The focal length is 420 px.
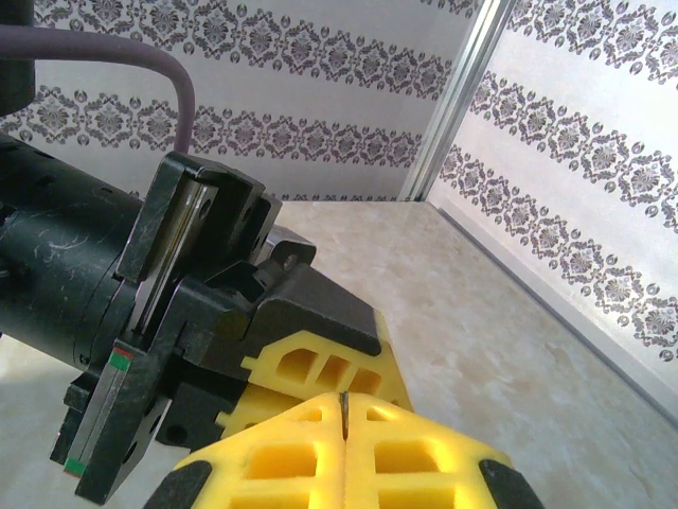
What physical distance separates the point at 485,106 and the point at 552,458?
0.554 meters

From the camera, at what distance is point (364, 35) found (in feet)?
2.008

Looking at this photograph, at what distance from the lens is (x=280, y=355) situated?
0.113 metres

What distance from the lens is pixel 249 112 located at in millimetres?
607

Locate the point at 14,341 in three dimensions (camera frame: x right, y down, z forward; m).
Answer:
(-0.258, 0.066, 0.328)

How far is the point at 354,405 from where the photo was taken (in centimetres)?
8.4

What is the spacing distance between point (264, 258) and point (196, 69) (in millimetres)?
454

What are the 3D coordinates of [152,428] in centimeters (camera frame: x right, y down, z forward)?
(-5.6, 5.1, 12.4)

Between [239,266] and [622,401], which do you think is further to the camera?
[622,401]

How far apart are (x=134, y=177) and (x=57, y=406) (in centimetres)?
37.5

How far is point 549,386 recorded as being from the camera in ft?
1.530

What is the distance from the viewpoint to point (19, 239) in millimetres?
112

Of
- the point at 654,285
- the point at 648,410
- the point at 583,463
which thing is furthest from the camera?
the point at 654,285

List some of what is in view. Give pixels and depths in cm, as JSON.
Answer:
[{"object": "key", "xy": [342, 414], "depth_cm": 8.0}]

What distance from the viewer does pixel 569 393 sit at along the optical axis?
46.4 centimetres

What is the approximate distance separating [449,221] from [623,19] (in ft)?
1.225

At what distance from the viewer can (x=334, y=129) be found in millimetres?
688

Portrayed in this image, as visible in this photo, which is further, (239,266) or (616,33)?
(616,33)
